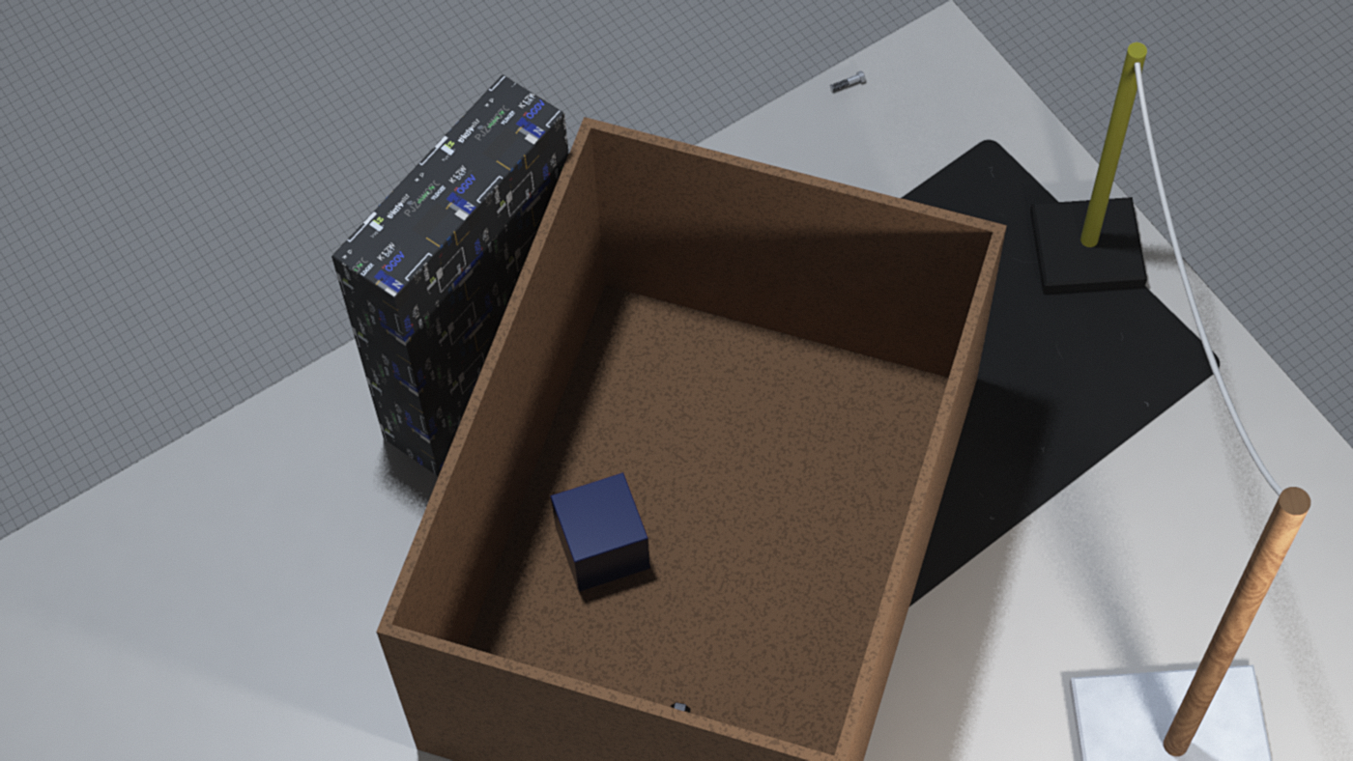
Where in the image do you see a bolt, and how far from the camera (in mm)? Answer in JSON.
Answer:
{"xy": [849, 81], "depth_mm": 1941}

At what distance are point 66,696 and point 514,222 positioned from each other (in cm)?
46.8

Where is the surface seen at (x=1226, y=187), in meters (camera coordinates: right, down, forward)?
(0.642, -0.225, 2.825)

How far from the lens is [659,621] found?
68.14 inches

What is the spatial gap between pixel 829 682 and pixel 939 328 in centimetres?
26.9

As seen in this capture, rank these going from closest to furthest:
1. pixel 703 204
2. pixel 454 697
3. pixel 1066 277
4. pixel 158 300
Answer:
1. pixel 454 697
2. pixel 703 204
3. pixel 1066 277
4. pixel 158 300

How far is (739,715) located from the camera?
1.697 metres

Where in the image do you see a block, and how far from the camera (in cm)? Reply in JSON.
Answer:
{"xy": [601, 531], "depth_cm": 170.5}

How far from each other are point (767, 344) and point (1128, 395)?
273mm

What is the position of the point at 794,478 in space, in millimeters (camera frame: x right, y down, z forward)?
(87, 72, 1781)

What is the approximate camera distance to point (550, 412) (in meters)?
1.791

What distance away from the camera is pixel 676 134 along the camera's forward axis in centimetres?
287.4

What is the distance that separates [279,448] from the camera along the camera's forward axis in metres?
1.806

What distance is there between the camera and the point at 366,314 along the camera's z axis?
1.614 m

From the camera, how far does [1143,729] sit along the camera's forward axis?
5.490 ft

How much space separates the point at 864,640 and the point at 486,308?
35.7cm

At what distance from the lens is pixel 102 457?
105.89 inches

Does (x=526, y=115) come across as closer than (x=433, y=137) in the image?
Yes

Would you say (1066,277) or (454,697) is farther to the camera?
(1066,277)
